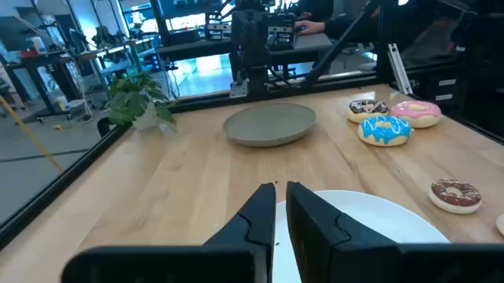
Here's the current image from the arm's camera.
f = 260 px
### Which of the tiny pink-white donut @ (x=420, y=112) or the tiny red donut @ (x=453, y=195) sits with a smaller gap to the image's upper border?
The tiny pink-white donut.

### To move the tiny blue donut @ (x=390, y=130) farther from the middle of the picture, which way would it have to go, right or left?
Right.

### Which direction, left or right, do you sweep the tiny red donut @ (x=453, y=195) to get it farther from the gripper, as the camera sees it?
Right.

